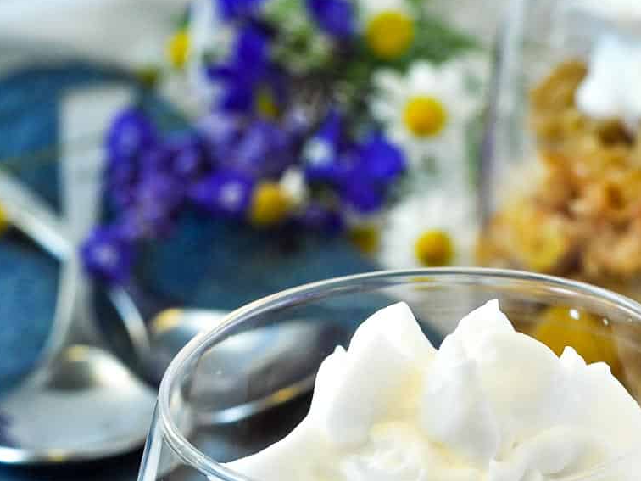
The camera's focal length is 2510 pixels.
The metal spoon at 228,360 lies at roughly 364 millimetres from the camera.
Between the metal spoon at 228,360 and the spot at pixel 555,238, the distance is 120 millimetres.
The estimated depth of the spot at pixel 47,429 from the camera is 510 millimetres.
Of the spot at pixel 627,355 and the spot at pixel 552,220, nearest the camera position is the spot at pixel 627,355.
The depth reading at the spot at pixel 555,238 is 470 millimetres.
